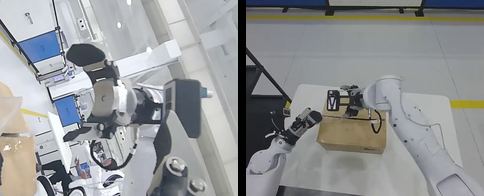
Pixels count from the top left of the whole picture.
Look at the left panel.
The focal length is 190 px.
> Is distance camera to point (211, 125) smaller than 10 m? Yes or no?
Yes
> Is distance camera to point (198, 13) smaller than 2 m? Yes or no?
No
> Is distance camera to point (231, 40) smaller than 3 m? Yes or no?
No
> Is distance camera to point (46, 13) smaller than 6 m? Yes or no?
Yes
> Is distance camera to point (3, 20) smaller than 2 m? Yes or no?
No
